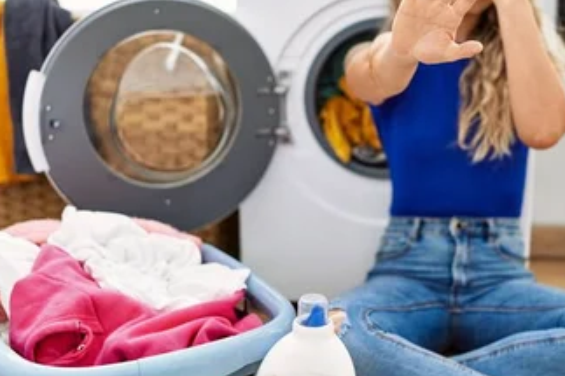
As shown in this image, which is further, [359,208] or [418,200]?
[359,208]

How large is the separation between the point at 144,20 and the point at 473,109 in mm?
696

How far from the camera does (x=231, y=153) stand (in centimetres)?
198

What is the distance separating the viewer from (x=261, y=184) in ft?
6.65

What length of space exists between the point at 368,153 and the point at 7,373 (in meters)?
0.98

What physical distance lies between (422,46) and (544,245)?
1.26m

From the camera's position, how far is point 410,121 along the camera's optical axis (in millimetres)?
1625

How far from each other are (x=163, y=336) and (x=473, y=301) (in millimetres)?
559

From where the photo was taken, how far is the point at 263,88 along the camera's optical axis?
196cm

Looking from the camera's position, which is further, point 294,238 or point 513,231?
point 294,238

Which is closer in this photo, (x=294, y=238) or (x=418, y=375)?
(x=418, y=375)

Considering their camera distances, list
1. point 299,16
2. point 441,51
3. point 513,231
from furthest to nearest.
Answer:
point 299,16
point 513,231
point 441,51

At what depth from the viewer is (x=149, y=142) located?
6.62 feet

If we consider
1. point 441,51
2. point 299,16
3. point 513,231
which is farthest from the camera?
point 299,16

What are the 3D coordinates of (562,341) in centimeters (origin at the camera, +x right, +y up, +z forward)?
(43, -24, 145)

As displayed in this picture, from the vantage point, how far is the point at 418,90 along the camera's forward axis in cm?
162

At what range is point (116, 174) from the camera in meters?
1.97

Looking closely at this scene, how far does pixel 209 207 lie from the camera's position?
6.57 feet

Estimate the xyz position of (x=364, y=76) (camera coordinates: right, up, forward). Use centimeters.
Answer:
(13, 18, 157)

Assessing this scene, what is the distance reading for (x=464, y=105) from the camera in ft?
5.24

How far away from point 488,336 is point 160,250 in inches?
22.9

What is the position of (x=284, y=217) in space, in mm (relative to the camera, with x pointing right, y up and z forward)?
(4, -63, 2043)

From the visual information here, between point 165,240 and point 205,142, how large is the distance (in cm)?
37
